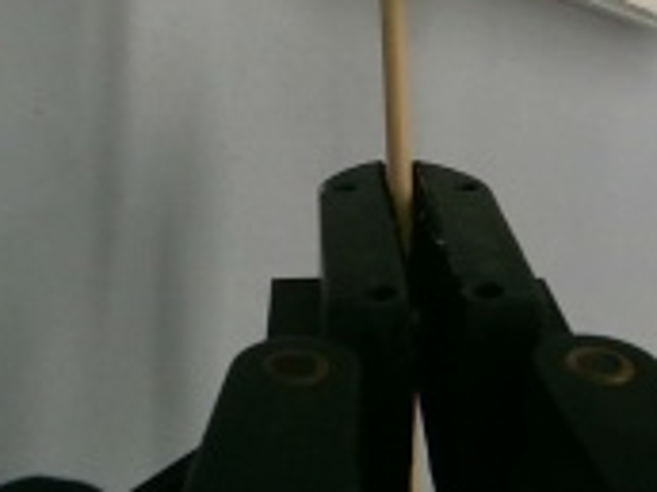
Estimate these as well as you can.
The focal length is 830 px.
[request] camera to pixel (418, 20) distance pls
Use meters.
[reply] It's about 0.161 m away.
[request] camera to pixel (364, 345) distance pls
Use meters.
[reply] It's about 0.072 m away.
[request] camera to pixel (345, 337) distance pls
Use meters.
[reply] It's about 0.072 m away.
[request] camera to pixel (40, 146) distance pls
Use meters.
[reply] It's about 0.115 m away.
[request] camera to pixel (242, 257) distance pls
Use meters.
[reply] It's about 0.137 m away.
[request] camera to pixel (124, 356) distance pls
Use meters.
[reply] It's about 0.124 m away.
